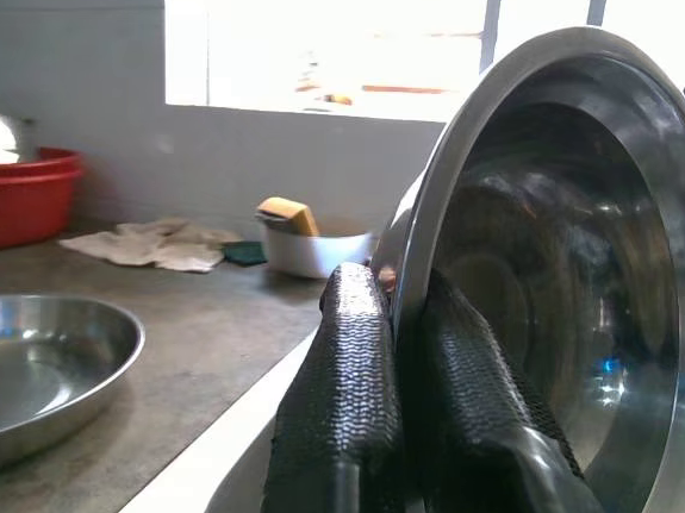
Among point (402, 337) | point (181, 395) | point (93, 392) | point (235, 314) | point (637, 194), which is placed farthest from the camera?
point (235, 314)

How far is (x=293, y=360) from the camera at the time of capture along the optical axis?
379 millimetres

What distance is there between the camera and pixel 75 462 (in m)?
0.254

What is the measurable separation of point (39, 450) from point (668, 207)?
0.315 metres

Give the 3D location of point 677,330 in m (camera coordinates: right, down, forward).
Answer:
(0.119, 0.026, 0.169)

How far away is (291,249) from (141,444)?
307mm

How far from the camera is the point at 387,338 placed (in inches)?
2.77

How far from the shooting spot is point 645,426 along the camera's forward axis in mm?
168

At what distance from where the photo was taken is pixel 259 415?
0.996ft

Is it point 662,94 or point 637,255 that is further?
point 637,255

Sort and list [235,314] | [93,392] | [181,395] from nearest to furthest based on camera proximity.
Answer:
1. [93,392]
2. [181,395]
3. [235,314]

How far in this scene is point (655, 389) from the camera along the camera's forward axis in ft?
0.559

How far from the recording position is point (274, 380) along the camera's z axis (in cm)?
34.7

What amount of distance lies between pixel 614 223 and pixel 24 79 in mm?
969

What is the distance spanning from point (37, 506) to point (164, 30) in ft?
2.276

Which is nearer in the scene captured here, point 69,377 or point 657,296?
point 657,296

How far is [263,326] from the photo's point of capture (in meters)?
0.439

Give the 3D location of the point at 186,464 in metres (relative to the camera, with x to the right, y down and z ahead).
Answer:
(-0.082, 0.110, 0.256)

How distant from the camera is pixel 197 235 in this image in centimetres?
69.5

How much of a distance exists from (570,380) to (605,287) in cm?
3.6

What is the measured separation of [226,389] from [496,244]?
234 millimetres

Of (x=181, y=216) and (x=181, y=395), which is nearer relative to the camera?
(x=181, y=395)

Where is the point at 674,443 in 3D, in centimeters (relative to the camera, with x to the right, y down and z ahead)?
(11.3, 6.3, 16.3)
